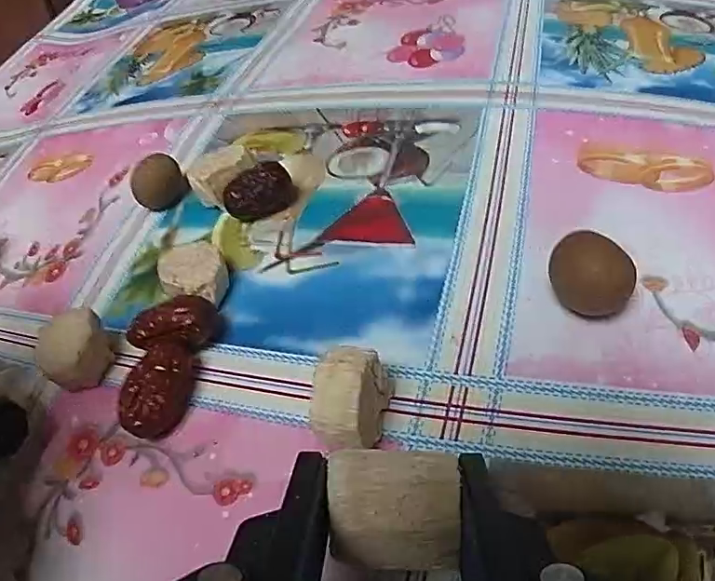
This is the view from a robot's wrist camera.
In this picture, how far from the camera is the pale beige cylindrical chunk at (391, 508)? Measure in cm. Roughly is fine.
=> around 10 cm
Let me know the depth of pixel (257, 446). Measure in cm. Roughly is fine.
=> around 15 cm
What is the depth value of pixel (0, 13)? Measure in cm. Roughly is fine.
=> around 122 cm
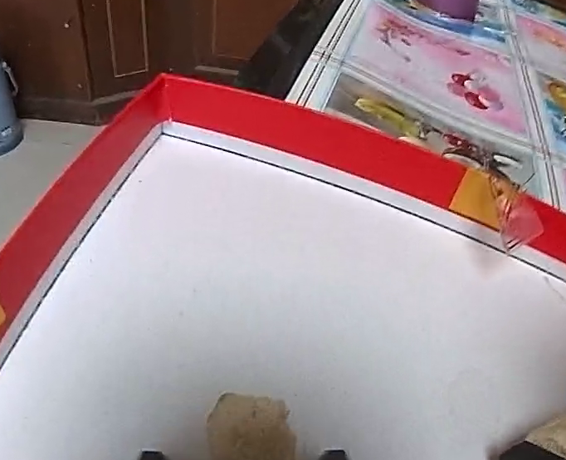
In this picture, how far from the camera is the pale lumpy fruit at (250, 437)? Measure in cm. Roughly is fine.
=> around 11 cm
Let me know the depth of pixel (71, 40). Measure in cm. Roughly is fine.
=> around 127 cm
What is the depth value of the red-walled tray at (312, 124)? Measure in cm. Roughly is fine.
=> around 20 cm
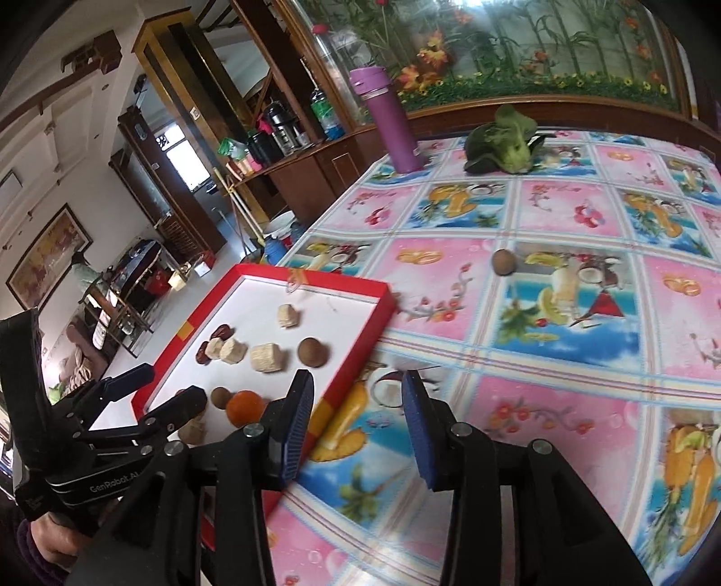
In this picture, how far from the camera is pixel (561, 116)? Measure in cm. Roughly is fine.
=> around 69 cm
Let me know the depth of the fruit-patterned tablecloth at (563, 360). Measure in cm. Roughly is fine.
=> around 15 cm
What is the depth value of the tray at (355, 342)? Measure in cm. Roughly is fine.
=> around 20 cm
